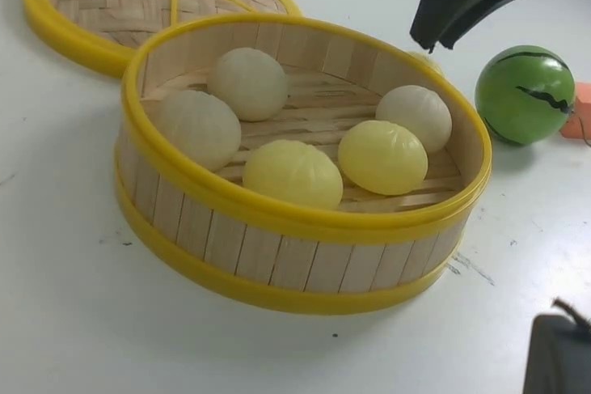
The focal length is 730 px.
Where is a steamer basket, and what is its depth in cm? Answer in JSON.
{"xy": [289, 257], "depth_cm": 36.2}
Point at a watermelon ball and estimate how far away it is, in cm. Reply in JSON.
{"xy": [526, 83], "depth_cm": 54.1}
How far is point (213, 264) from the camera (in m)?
0.376
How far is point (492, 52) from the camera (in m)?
0.730
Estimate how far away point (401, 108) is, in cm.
46.2
